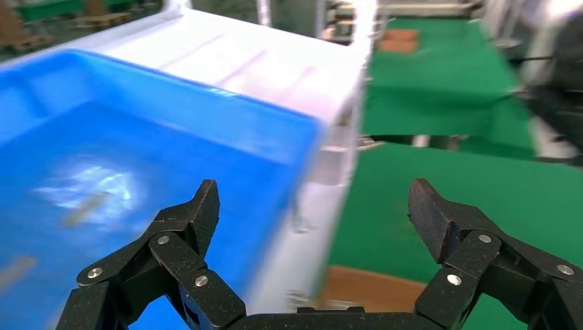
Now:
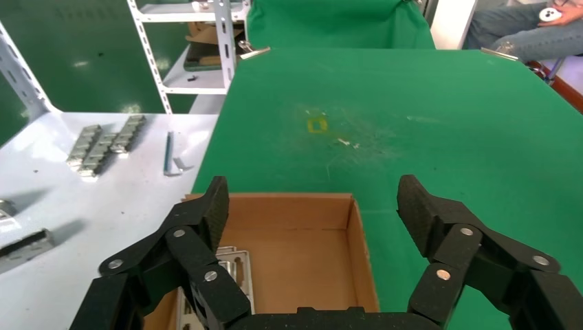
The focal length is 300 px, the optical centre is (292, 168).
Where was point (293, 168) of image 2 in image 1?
[395, 252]
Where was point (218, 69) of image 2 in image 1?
hidden
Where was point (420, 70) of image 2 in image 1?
[510, 183]
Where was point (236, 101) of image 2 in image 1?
[355, 187]
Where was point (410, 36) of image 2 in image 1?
[509, 129]
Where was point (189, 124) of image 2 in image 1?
[313, 191]
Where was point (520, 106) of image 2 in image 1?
out of view
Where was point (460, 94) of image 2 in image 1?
[544, 214]
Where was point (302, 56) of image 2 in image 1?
[408, 153]
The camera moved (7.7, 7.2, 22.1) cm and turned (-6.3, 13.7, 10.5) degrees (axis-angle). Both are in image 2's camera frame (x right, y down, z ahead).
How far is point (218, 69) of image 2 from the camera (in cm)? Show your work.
In image 1: hidden, so can't triangulate
Depth ≈ 165.0 cm
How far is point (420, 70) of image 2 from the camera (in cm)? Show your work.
In image 1: (510, 183)
Lens distortion: small
With the camera's turn undone = (510, 183) rotated by (6.3, -13.7, -10.5) degrees = (413, 121)
Disparity in y = 121 − 70 = 51 px
Pixels from centre = 121 − 168 = -47 px
Depth = (focal length × move down − pixels from centre × move ahead) ÷ disparity = (300 × 7.2 − (-47) × 22.1) ÷ 51 = (2160 − (-1038.7)) ÷ 51 = 3198.7 ÷ 51 = 62.7 cm
